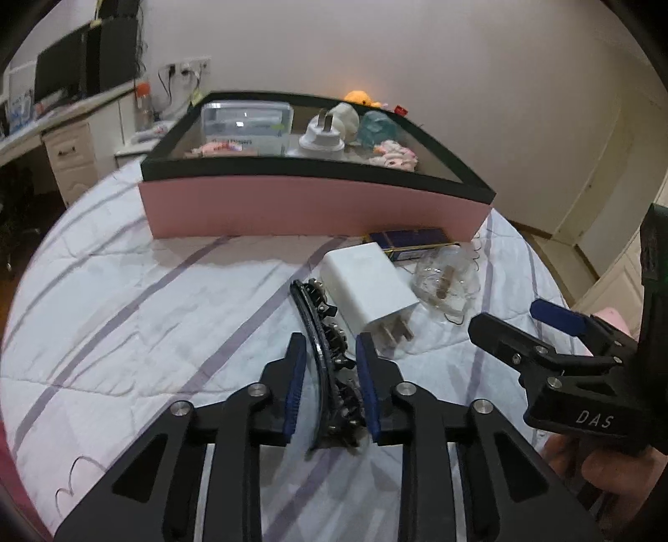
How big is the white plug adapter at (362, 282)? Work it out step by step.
True span ≈ 6.3 cm
Opposite edges: (340, 248), (399, 338)
Span in the image = √((399 - 340)² + (338 - 248)²) = 108 px
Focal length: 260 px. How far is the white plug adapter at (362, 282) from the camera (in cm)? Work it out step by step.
Distance from the camera = focal length · true span / span in the image = 260 · 6.3 / 108 = 15.2 cm
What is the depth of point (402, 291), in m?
0.14
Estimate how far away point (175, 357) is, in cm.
10.4
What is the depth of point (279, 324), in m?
0.13
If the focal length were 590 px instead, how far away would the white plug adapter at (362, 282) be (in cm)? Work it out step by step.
Distance from the camera = focal length · true span / span in the image = 590 · 6.3 / 108 = 34.4 cm
